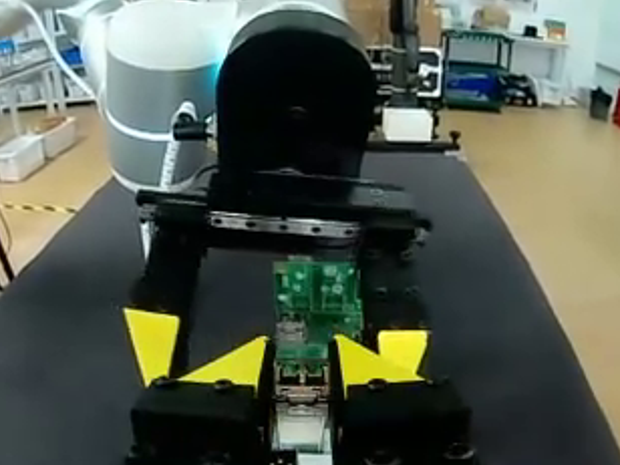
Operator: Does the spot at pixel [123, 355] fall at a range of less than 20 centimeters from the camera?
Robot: Nope
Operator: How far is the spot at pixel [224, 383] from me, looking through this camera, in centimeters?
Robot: 8.8 centimeters
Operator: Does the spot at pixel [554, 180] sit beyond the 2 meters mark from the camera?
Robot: Yep
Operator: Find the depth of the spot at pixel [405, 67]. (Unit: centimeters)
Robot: 240.0 centimeters
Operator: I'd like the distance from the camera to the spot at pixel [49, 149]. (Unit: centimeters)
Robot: 303.4 centimeters
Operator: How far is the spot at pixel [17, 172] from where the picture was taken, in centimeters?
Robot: 267.9 centimeters
